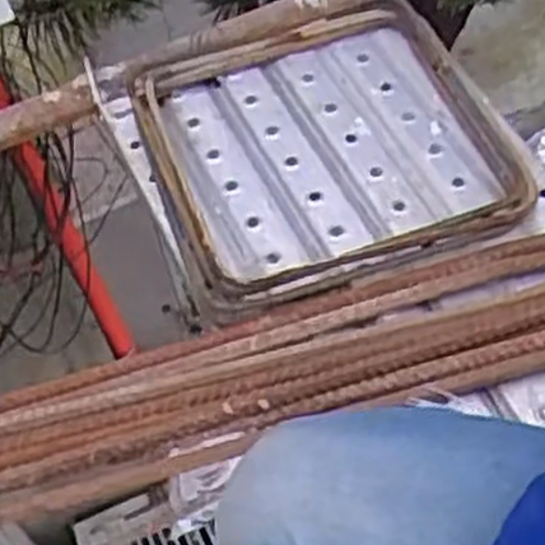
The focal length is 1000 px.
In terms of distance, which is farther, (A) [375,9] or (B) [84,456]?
(A) [375,9]

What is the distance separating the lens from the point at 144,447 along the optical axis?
857mm

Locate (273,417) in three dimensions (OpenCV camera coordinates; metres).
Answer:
(0.001, 0.126, 0.869)

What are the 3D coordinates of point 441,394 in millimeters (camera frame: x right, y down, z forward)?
(147, 106, 866)

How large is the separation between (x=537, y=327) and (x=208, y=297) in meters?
0.304

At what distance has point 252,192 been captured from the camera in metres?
1.028

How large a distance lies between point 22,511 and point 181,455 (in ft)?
0.466

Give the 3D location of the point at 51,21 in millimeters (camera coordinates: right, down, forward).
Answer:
(-563, -641, 2579)

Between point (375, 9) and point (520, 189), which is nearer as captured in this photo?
point (520, 189)

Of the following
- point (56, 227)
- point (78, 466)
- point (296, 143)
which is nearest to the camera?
point (78, 466)

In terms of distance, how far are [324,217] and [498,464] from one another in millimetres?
483

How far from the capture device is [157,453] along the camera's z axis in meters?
0.866

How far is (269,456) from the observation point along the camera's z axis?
0.618 m

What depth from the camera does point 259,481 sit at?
610mm

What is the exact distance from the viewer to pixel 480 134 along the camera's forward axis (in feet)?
3.397

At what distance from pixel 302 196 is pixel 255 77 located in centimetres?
17.0

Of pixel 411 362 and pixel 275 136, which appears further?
pixel 275 136

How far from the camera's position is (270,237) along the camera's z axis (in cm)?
99.7

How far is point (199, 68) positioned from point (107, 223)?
5.795ft

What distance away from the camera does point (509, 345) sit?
2.858 ft

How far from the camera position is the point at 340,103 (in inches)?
42.77

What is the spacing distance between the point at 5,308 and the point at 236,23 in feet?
4.483

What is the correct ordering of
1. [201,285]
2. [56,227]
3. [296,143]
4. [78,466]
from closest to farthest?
[78,466] → [201,285] → [296,143] → [56,227]
